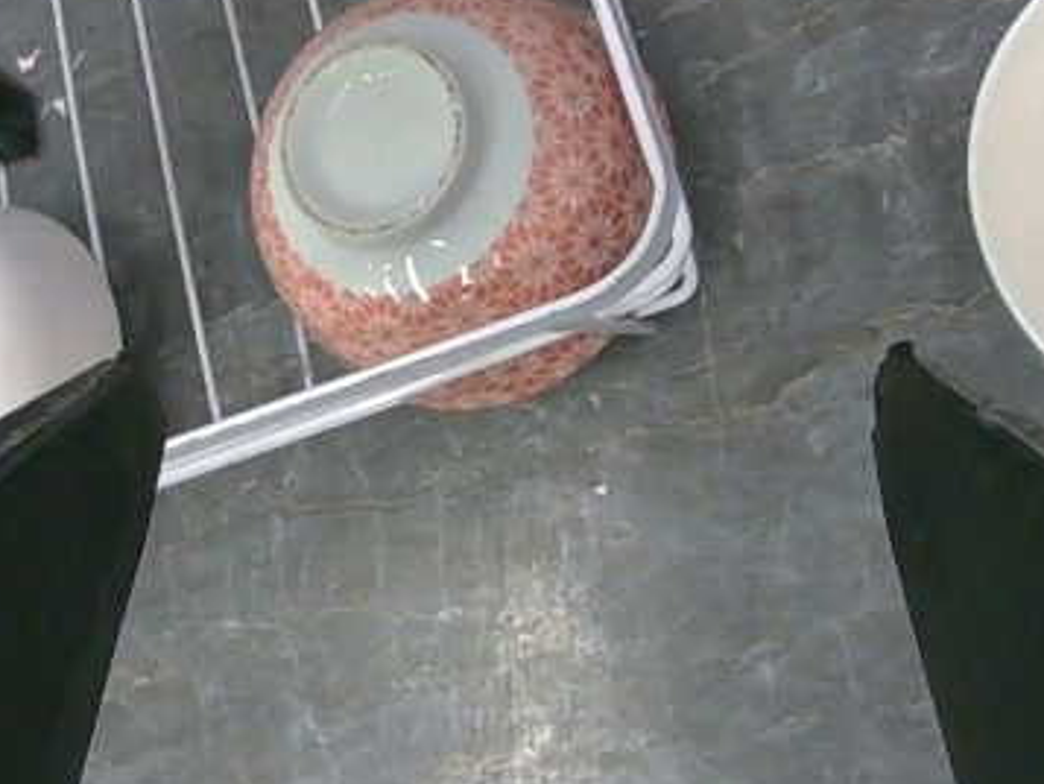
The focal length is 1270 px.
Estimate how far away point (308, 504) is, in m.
0.369
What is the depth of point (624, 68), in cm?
30.2
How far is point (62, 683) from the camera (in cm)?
11.8
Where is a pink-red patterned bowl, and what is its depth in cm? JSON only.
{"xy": [451, 185], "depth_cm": 28.6}
